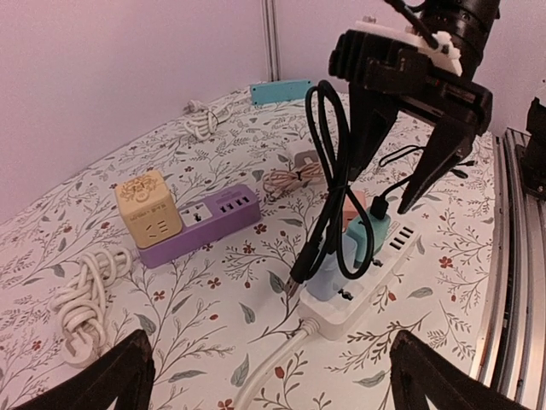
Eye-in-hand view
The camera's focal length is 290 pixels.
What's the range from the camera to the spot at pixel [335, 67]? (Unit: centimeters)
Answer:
12.6 cm
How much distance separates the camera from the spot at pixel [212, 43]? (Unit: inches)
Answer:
27.2 in
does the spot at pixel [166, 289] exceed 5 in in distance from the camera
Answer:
yes
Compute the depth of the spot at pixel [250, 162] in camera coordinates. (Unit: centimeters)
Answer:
48.3 cm
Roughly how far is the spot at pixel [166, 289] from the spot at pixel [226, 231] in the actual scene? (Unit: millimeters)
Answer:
101 mm
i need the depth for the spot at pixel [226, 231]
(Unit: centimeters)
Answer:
34.9 cm
